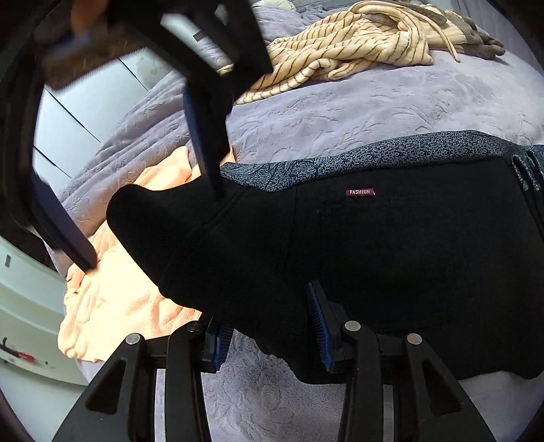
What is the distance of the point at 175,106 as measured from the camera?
432 mm

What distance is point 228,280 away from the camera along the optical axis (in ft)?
0.267

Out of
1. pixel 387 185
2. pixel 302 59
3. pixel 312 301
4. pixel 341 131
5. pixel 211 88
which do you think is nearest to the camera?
pixel 211 88

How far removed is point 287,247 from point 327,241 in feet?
0.090

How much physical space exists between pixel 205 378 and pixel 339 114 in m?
0.319

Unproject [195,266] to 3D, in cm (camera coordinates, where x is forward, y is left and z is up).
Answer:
(7.4, 3.0, -1.3)

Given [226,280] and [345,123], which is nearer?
[226,280]

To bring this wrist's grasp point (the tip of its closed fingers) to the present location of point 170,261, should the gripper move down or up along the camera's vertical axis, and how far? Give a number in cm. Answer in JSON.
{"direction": "up", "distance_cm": 2.4}

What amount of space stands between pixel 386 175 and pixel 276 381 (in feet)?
0.574

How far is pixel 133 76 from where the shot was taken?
1.209 m

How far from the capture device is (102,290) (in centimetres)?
24.4

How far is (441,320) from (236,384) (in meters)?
0.153

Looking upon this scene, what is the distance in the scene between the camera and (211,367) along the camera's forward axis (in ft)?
0.204

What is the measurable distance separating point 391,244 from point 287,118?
220 millimetres

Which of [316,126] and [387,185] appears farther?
[316,126]

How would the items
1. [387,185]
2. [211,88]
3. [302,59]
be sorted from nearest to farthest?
[211,88]
[387,185]
[302,59]

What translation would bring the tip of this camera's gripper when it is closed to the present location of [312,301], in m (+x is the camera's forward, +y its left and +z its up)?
(-0.032, -0.019, 0.000)

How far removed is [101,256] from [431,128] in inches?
22.12

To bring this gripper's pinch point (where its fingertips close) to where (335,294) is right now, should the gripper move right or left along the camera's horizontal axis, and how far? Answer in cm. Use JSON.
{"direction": "right", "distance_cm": 3.8}

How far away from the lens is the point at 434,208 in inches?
4.54

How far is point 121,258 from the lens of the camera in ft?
0.814

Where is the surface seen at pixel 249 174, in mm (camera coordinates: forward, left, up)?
(201, 25, 56)

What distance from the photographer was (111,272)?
0.249 metres

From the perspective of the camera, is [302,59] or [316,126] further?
[302,59]

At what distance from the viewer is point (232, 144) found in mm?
277

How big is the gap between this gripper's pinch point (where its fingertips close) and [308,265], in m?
0.026

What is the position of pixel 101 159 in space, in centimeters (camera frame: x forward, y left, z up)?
(36.1, 42.2, 17.5)
